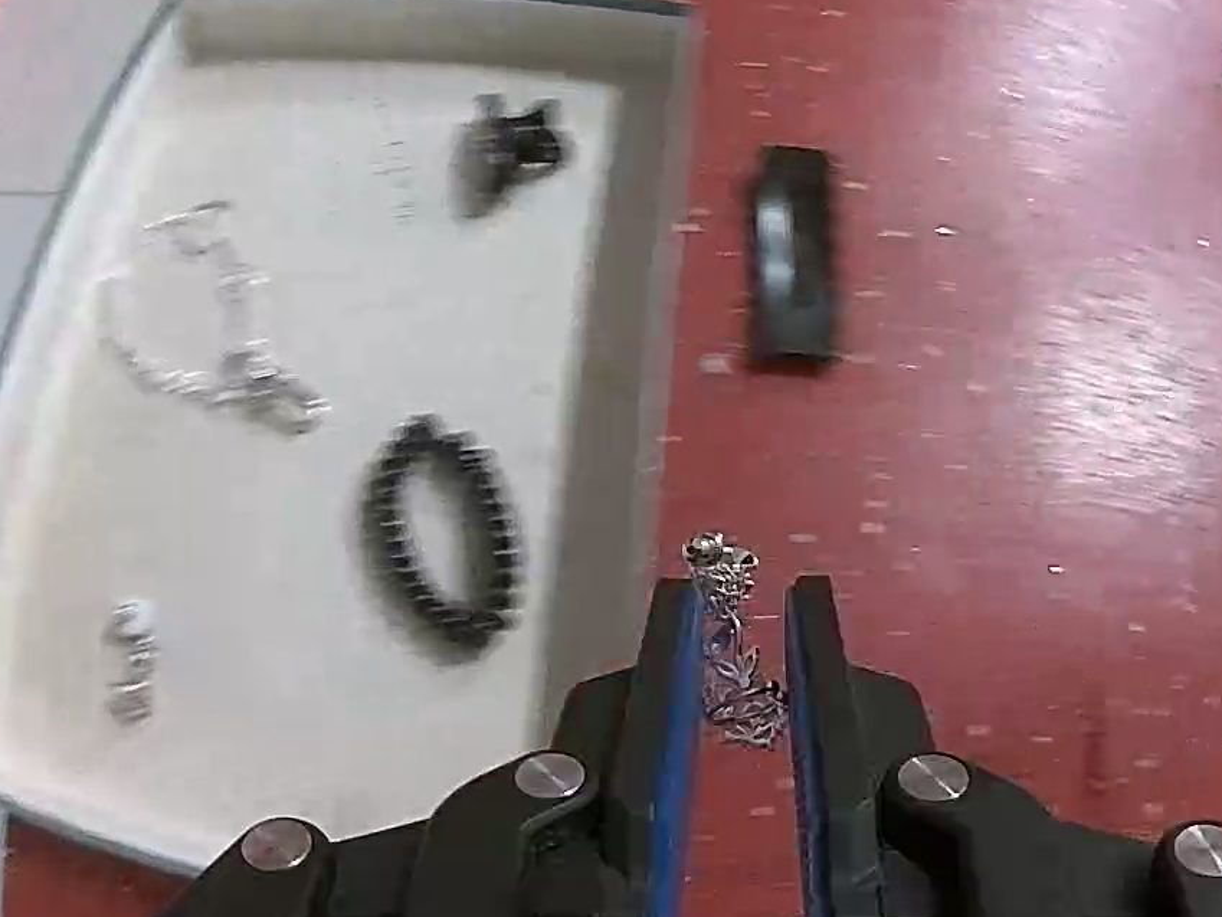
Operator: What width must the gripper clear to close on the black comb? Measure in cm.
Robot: 3.0
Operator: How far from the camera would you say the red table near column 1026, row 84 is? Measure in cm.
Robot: 35.2
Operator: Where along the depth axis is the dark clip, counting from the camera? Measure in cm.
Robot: 27.7
